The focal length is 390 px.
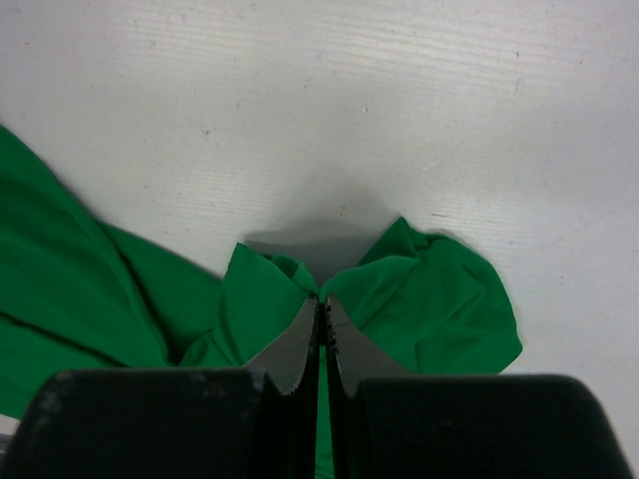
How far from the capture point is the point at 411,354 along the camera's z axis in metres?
0.287

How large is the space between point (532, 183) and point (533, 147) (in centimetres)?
2.2

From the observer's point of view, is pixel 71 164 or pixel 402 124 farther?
pixel 71 164

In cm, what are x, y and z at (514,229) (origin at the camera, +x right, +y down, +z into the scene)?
(12.2, -1.1, 25.4)

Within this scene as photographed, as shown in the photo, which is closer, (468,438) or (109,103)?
(468,438)

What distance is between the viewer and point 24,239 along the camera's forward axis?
0.932 feet

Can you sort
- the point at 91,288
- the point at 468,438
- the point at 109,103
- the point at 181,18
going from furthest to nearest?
the point at 91,288
the point at 109,103
the point at 181,18
the point at 468,438

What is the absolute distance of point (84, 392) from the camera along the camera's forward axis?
0.107 feet

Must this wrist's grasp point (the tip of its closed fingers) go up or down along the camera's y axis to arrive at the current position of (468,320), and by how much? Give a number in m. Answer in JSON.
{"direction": "down", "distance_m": 0.033}

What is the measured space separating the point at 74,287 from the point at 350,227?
217 millimetres

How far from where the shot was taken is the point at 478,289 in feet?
0.849

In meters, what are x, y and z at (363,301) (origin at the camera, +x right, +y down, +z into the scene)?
(0.024, 0.037, 0.260)

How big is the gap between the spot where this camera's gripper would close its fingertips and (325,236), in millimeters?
120

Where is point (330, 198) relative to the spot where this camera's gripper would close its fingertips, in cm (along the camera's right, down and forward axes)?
(0.4, -4.9, 10.7)

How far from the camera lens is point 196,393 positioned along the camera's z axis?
0.107 ft

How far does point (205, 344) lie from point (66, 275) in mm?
117

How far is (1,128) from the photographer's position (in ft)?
0.837

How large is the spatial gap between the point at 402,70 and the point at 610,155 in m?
0.134

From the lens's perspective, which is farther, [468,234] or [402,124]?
[468,234]

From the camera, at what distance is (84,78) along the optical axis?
24.2cm

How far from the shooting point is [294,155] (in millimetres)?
248

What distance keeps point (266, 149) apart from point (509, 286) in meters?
0.189

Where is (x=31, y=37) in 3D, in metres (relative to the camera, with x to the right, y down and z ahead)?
(-0.180, -0.127, 0.236)

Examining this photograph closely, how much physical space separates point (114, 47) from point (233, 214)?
0.400ft

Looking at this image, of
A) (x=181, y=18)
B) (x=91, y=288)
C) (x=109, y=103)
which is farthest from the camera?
(x=91, y=288)

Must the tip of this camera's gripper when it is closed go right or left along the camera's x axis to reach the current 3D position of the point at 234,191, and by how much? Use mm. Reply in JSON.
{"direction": "left", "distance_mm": 61}

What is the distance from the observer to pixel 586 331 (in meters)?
0.278
